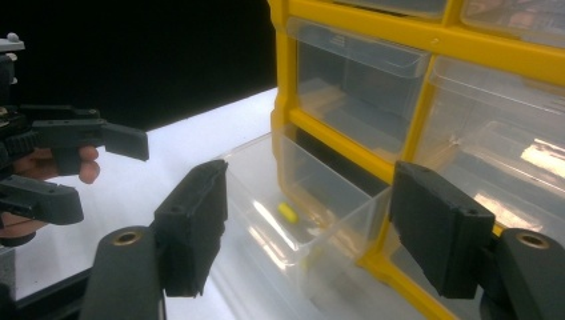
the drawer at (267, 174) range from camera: 29.5 cm
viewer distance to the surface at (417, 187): 8.3 cm
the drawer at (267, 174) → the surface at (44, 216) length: 17.8 cm
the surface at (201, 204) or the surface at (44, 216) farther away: The surface at (44, 216)
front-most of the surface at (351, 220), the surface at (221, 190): The surface at (221, 190)
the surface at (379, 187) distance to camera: 22.7 cm
